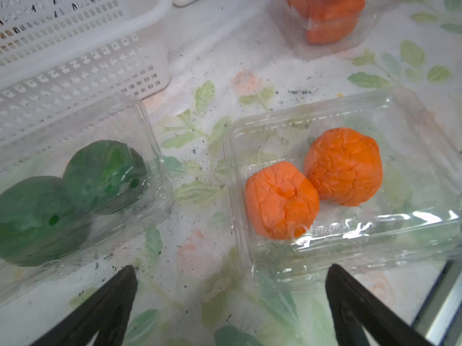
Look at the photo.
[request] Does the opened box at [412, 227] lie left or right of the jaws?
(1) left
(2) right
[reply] 2
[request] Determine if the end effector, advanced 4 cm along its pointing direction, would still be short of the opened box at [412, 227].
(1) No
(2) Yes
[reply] 2
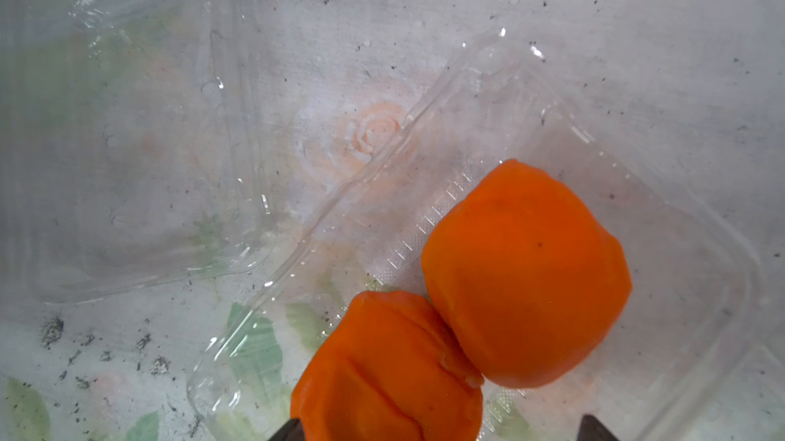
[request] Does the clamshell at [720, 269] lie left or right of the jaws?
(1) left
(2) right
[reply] 2
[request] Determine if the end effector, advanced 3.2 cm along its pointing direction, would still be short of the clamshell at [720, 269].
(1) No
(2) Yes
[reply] 2
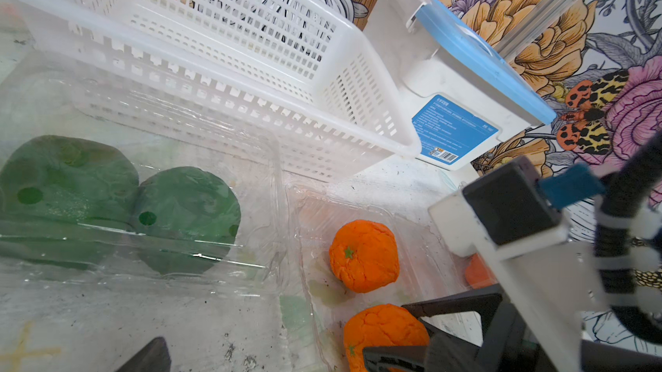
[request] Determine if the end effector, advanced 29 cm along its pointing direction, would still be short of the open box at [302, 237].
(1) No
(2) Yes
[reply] 1
